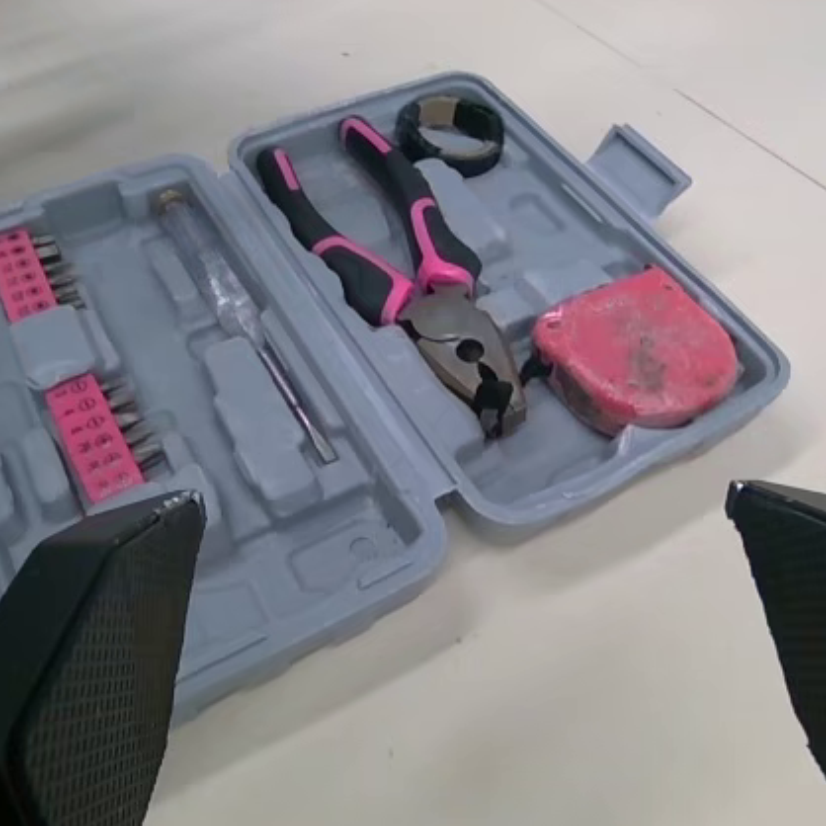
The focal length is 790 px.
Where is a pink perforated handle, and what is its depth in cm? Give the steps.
Location: (99, 455)
Edge pixels: (66, 450), (118, 426)
Apparent size = sqrt((118 - 66)**2 + (450 - 426)**2) = 57 px
Real size ~ 1.6 cm
Depth = focal length * real size / apparent size = 790 * 1.6 / 57 = 22.2 cm
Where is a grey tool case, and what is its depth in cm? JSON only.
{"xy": [315, 546], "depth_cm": 21.8}
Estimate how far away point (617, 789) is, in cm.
19.3
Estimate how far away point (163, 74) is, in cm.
37.7
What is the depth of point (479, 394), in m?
0.234
